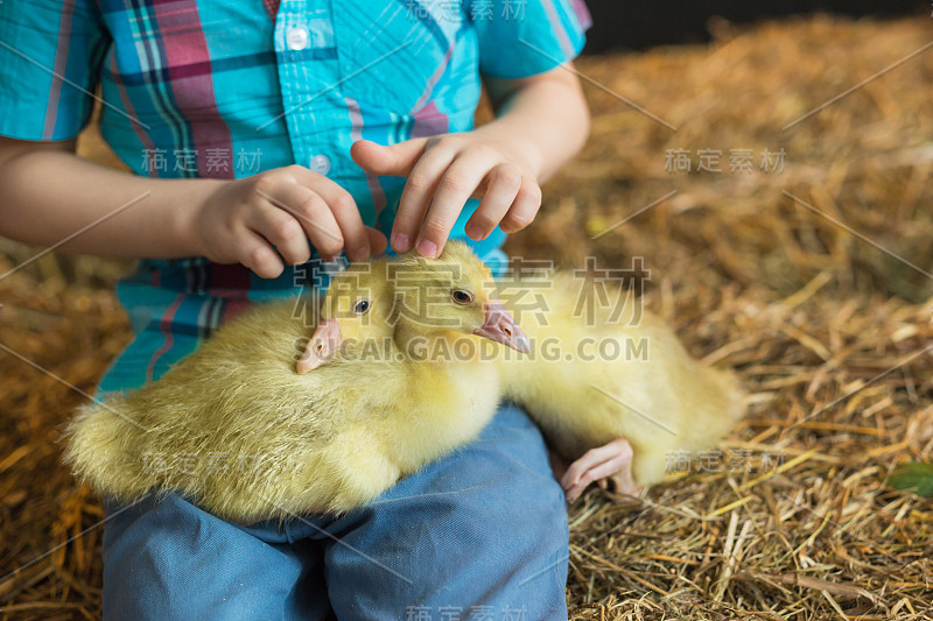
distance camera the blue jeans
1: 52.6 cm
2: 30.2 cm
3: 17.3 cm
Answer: 1
